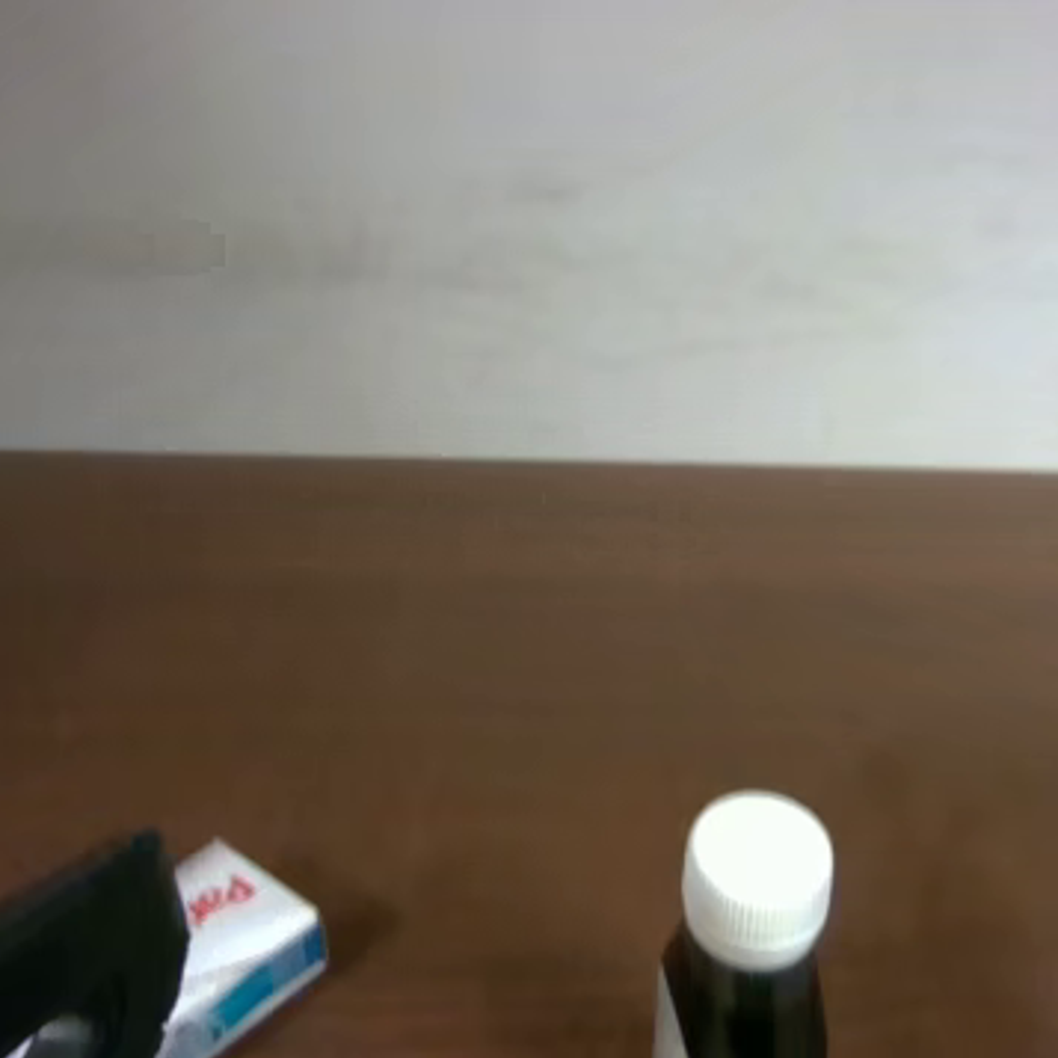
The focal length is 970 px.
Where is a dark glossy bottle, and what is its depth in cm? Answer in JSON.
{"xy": [742, 994], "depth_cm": 19.1}
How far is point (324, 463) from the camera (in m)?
0.633
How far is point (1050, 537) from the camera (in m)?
0.571
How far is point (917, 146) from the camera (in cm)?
56.3
